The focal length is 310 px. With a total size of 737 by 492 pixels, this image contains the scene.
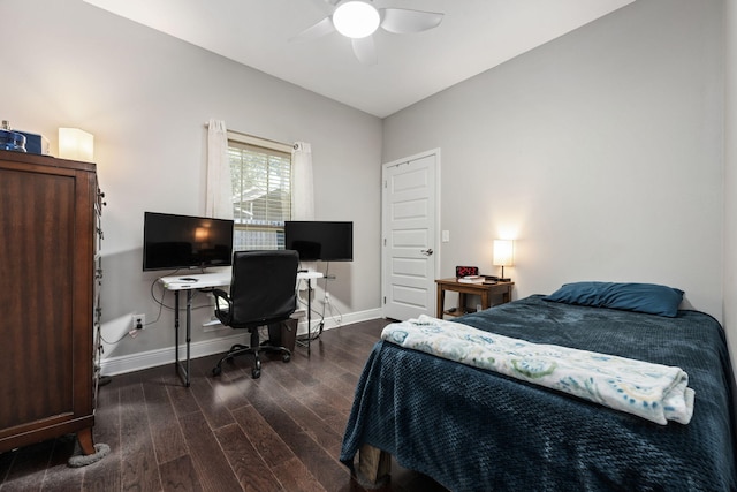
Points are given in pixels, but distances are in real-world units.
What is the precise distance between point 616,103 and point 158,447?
13.2 feet

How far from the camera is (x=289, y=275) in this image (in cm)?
270

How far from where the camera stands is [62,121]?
2379mm

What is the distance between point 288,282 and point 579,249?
2615mm

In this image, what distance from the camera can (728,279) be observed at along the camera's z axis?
1718 millimetres

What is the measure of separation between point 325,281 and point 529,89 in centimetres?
311

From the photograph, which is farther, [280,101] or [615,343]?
[280,101]

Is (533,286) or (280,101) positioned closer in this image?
(533,286)

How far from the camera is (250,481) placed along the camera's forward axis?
4.68 feet

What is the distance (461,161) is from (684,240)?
212 cm

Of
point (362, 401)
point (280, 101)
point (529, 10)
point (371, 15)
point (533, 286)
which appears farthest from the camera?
point (280, 101)

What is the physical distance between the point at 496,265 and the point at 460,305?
640 mm

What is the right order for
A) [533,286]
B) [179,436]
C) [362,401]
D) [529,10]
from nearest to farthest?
[362,401]
[179,436]
[529,10]
[533,286]

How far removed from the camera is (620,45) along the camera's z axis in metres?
2.53

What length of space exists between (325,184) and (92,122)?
226cm

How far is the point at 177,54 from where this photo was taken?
2895mm

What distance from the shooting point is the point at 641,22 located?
2422 mm

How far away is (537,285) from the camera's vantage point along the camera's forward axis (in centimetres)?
301

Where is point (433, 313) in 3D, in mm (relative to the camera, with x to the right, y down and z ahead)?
(837, 874, 3936)

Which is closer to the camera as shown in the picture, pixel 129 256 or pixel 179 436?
pixel 179 436

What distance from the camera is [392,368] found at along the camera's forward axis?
1311mm

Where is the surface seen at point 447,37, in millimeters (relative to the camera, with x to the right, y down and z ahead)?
(734, -1939, 2846)

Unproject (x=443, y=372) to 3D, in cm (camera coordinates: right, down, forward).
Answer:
(28, 48, 115)
